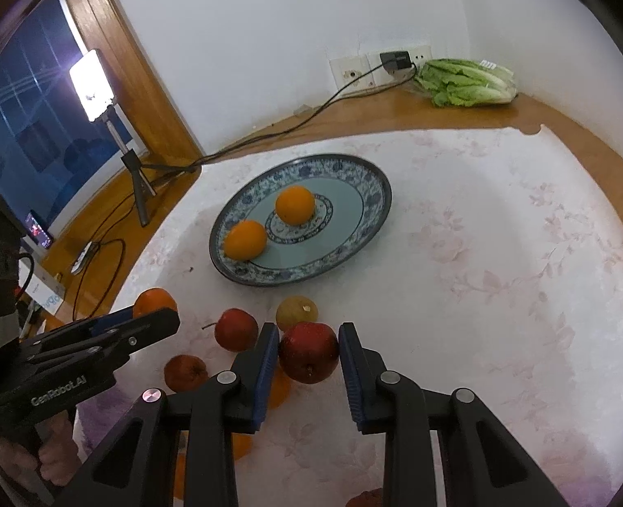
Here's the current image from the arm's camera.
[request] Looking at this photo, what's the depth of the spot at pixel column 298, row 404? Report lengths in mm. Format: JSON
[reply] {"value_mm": 132}
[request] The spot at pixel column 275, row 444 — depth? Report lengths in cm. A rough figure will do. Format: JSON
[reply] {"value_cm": 12}
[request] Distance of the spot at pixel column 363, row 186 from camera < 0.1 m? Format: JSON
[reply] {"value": false}
